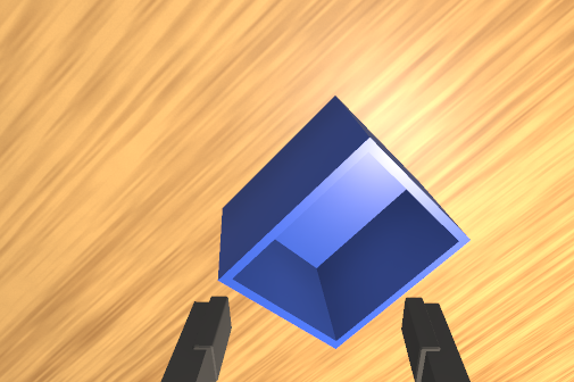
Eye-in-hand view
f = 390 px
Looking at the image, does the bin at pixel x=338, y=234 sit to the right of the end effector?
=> yes
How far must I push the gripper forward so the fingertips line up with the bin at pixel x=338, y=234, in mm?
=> 115 mm
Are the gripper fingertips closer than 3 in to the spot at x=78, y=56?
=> no
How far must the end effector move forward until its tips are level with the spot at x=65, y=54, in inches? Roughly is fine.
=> 3 in
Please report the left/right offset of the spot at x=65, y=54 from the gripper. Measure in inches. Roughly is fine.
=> left 5 in
